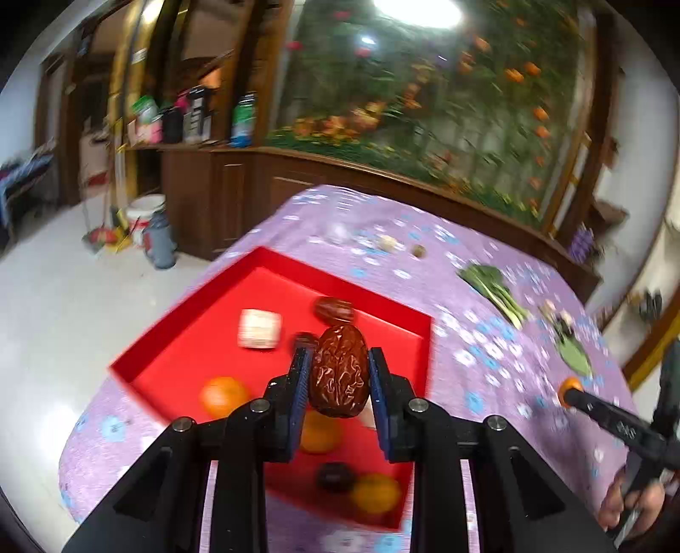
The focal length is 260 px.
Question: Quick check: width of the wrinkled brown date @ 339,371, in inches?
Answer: Around 1.0in

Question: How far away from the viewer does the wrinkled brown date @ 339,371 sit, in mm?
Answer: Around 108mm

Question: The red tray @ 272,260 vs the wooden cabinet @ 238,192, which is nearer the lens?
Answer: The red tray

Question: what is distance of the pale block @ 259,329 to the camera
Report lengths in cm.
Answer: Around 21.8cm

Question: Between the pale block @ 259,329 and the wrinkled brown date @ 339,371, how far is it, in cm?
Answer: Around 13.0cm

